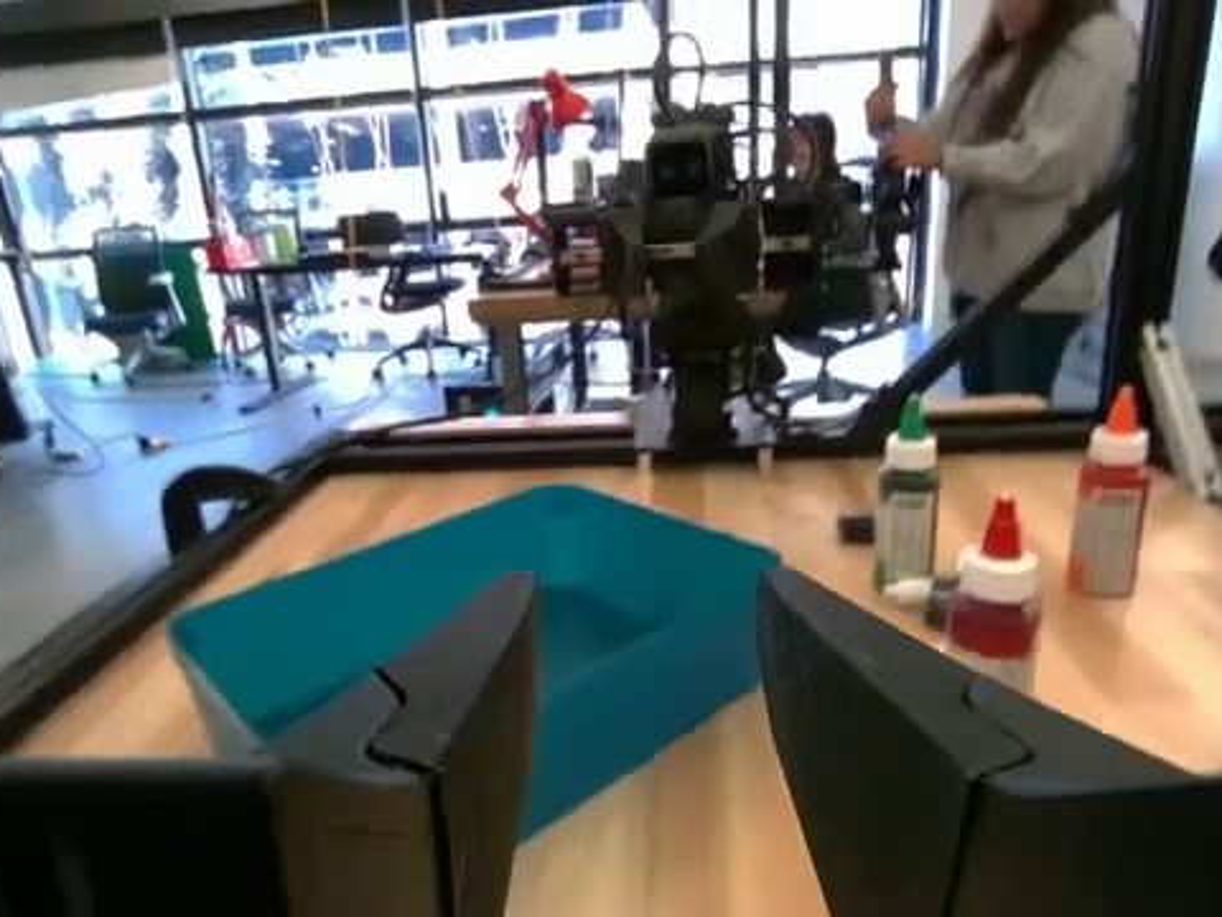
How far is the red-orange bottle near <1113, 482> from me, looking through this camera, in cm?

Estimated at 45.6 centimeters.

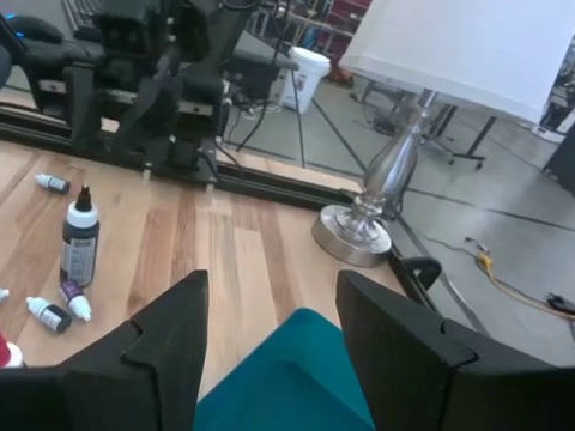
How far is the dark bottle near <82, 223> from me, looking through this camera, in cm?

Estimated at 37.2 centimeters.

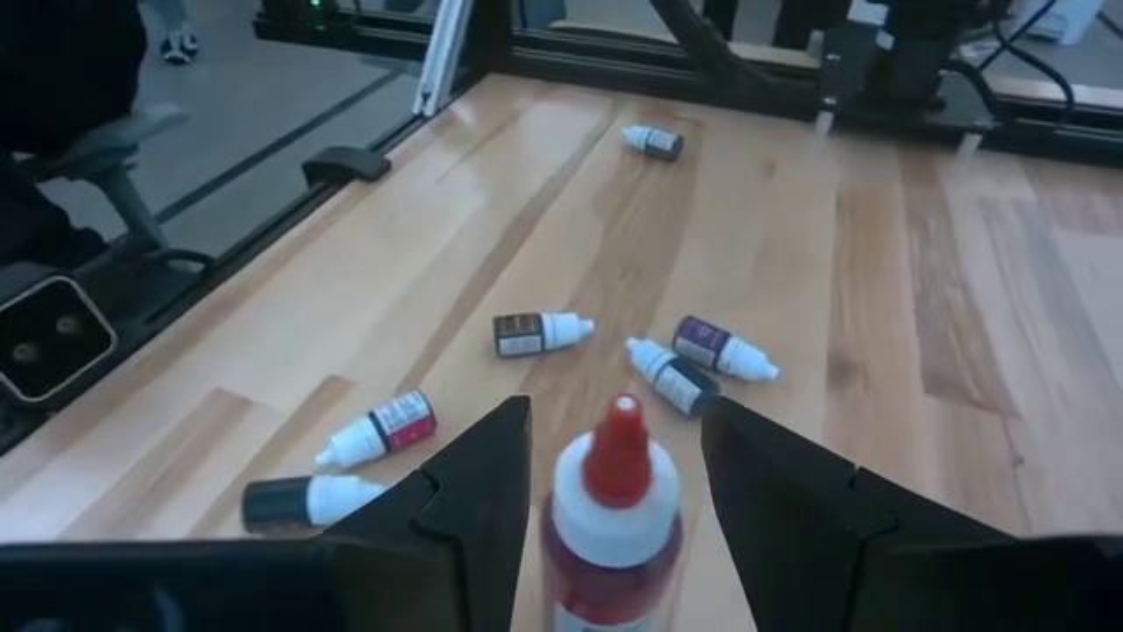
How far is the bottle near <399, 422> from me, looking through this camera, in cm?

Estimated at 22.9 centimeters.

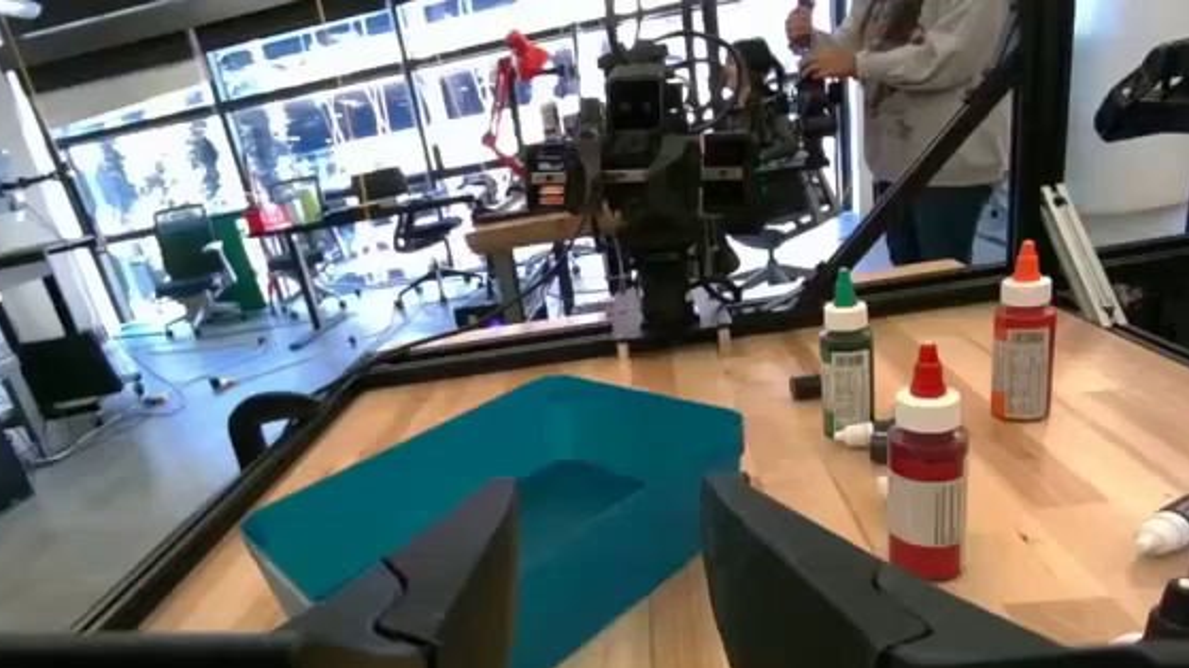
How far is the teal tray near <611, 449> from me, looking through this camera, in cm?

Estimated at 49.0 centimeters.

